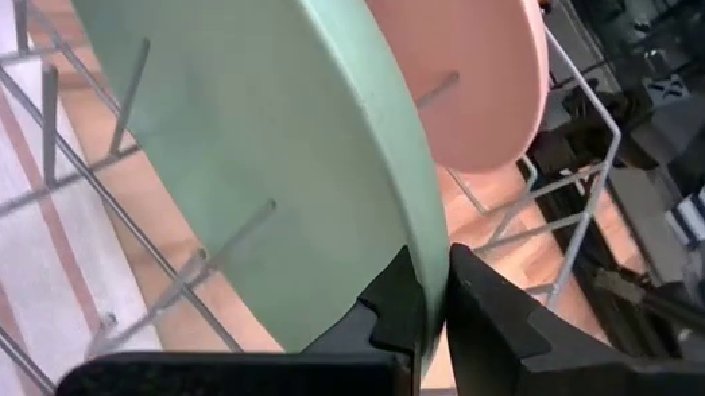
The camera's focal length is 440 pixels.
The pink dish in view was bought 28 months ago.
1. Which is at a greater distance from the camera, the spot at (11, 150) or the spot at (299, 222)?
The spot at (11, 150).
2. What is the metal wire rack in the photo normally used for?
Holding dishes while they dry
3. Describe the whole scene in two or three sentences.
A black gripper holds the edge of a pale green plate among the prongs of a metal wire rack. A pink plate stands behind it, and the rack sits on a wooden surface beside a white cloth with reddish stripes. The background at the upper right is dark, blurry and cluttered.
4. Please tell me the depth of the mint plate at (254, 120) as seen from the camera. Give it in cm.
14.7 cm.
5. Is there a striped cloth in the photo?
Yes, there is a striped cloth at the left side.
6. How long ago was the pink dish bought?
28 months ago
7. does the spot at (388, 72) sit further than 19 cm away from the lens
No.
